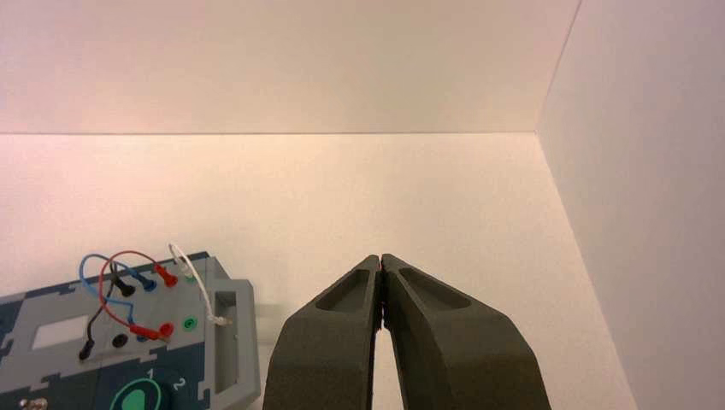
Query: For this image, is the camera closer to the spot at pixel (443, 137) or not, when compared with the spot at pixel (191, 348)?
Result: no
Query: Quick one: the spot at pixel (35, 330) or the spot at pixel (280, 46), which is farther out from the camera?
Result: the spot at pixel (280, 46)
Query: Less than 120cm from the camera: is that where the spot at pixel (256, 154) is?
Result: yes
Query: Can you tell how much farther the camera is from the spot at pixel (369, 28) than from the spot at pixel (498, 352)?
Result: 45.6cm
